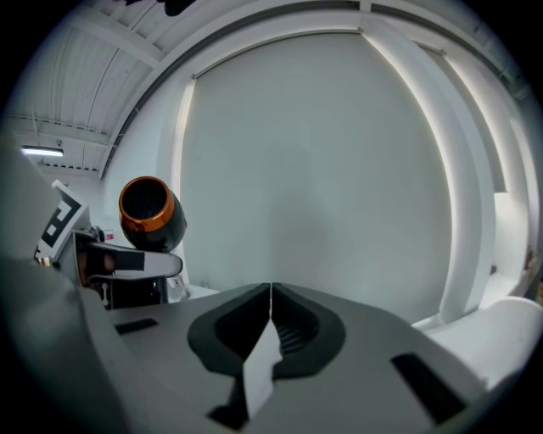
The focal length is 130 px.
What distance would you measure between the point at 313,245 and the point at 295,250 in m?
0.07

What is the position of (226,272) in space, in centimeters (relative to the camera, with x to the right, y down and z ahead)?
(-23.3, 28.2, 60.4)

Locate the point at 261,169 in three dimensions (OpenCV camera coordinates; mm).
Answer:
(-48, -211, 536)

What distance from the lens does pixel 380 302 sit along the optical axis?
15.84 inches

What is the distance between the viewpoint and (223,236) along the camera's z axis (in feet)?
1.98

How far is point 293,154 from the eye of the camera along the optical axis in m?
0.50

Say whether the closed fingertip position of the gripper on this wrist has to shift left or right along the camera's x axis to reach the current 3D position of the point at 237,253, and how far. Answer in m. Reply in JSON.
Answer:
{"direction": "left", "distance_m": 0.161}

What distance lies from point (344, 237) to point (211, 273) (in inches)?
26.71

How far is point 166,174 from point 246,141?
0.54 metres

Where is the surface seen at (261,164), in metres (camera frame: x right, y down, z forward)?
(-0.048, -0.235, 0.537)

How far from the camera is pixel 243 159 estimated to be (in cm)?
56.1

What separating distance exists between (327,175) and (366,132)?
269 millimetres

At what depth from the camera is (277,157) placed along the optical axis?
1.689 ft

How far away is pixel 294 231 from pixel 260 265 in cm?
22.0

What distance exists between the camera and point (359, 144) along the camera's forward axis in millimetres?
419

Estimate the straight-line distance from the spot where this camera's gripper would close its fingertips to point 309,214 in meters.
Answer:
0.41

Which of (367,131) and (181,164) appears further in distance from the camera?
(181,164)

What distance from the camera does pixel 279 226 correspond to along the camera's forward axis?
0.52 m

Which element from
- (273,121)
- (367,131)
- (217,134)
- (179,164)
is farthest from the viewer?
(179,164)

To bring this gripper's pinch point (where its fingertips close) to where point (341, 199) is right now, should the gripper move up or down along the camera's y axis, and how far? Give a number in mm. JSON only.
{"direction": "up", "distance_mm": 121}

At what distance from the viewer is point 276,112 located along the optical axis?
51.1 cm

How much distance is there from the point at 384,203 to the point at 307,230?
1.076 ft

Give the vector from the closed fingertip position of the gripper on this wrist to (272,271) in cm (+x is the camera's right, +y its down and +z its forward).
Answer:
(0.7, 18.5, 42.7)

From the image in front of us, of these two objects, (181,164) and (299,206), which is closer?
(299,206)

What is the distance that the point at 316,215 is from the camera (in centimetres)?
47.8

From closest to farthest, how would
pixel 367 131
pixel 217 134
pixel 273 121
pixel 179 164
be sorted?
1. pixel 367 131
2. pixel 273 121
3. pixel 217 134
4. pixel 179 164
